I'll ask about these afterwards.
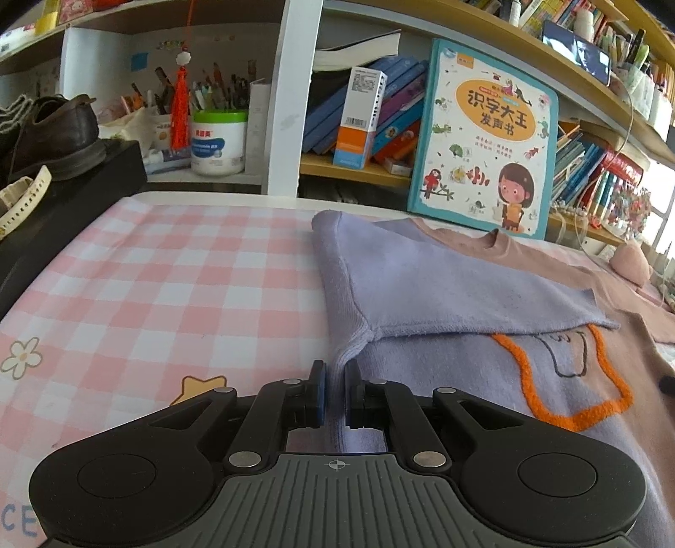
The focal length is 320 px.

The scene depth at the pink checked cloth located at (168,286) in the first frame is 21.0 cm.
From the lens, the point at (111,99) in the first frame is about 42.8 cm away.
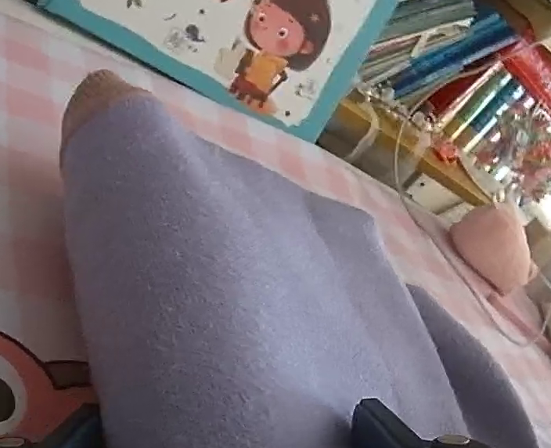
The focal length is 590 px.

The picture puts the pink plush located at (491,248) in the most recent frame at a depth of 57.3 cm.
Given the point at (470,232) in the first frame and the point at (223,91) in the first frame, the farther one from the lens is the point at (223,91) in the first frame.
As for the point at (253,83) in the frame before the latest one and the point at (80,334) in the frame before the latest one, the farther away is the point at (253,83) in the frame before the latest one.
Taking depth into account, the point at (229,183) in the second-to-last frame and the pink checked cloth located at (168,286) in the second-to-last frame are 27.9 cm apart.
